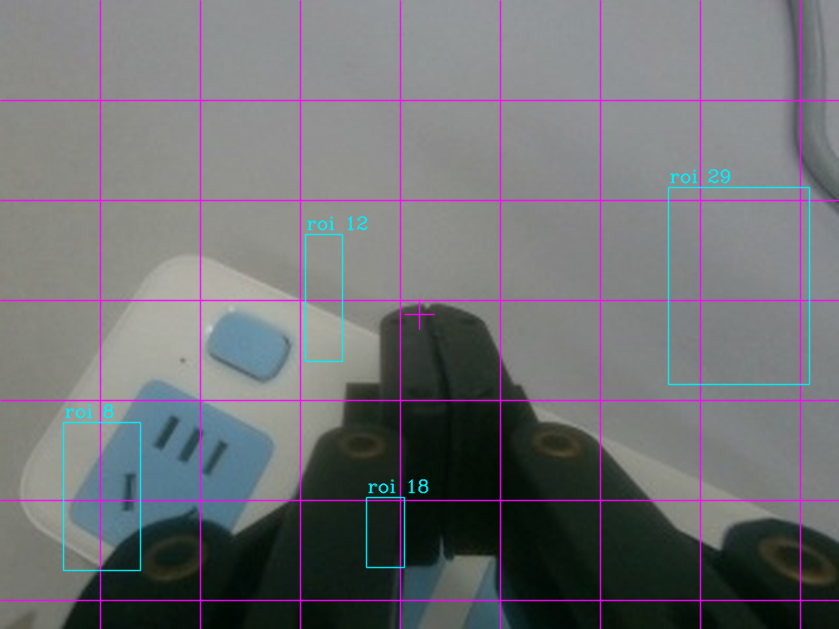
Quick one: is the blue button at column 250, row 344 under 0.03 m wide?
Yes.
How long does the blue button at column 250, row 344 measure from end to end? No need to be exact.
0.02 m.
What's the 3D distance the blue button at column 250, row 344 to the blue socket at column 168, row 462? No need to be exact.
0.03 m.
